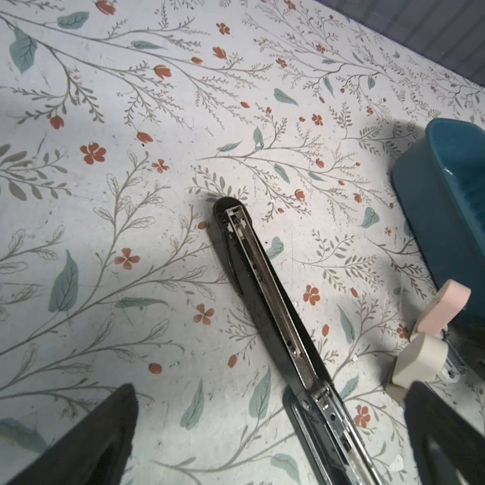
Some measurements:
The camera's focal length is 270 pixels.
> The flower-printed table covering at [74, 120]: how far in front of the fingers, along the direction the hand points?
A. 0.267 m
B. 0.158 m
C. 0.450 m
B.
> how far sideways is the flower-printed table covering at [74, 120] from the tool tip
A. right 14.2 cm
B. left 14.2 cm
B.
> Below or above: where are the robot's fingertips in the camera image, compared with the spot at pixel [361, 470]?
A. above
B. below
A.
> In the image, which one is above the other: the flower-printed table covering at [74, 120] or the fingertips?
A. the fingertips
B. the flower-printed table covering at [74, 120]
B.
